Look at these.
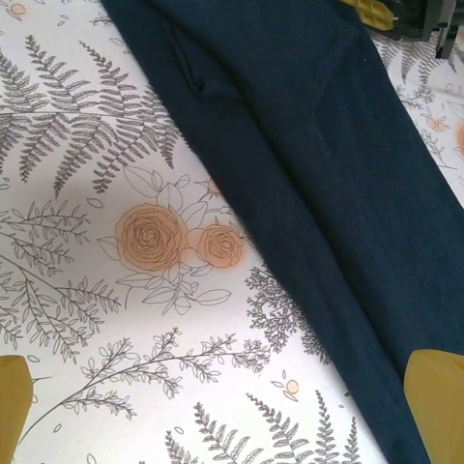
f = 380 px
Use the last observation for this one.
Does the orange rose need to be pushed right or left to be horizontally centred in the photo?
right
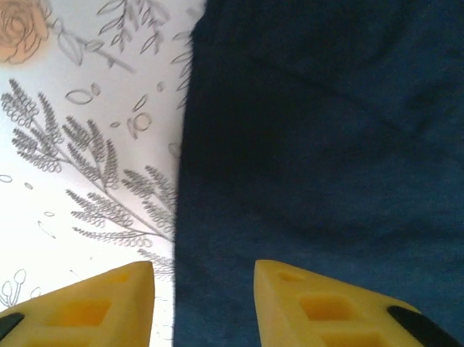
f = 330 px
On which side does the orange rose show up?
left
